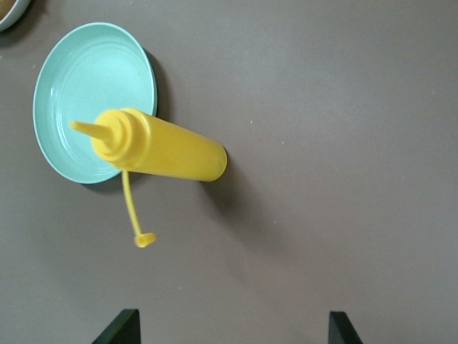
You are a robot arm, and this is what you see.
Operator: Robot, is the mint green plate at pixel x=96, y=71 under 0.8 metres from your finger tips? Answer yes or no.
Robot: yes
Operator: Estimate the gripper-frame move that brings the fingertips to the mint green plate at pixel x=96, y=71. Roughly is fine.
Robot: left by 8 inches, up by 8 inches and forward by 11 inches
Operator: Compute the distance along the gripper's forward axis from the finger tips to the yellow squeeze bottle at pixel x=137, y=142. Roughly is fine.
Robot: 3 inches
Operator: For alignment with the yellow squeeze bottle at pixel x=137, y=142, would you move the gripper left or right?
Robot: left
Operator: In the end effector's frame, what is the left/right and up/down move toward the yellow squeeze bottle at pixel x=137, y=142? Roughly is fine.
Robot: left by 3 inches and up by 4 inches
